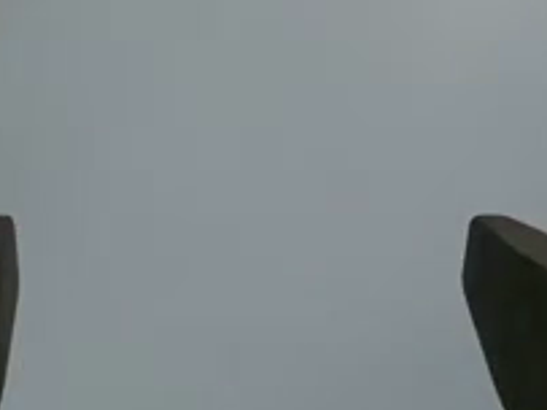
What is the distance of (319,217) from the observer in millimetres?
321

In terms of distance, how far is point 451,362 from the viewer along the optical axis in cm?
29.1

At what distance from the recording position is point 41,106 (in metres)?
0.343

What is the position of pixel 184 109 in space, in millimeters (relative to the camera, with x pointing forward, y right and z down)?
(348, -36, -39)

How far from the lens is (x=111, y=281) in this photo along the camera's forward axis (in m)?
0.299

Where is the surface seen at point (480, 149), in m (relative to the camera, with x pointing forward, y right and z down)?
(0.345, 0.078, -0.022)

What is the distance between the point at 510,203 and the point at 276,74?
0.104 m

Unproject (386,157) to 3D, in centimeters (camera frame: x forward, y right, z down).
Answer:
(33.9, 4.2, -1.9)

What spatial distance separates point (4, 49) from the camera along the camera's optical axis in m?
0.361

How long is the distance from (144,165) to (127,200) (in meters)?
0.018

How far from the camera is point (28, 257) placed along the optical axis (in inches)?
11.87

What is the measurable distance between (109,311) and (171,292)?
0.86 inches

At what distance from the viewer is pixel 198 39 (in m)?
0.372

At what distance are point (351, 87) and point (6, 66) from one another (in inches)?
5.68

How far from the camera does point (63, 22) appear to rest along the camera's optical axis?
1.226ft

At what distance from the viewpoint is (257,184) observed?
1.073 feet

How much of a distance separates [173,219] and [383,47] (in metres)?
0.125

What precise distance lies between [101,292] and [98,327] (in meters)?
0.013
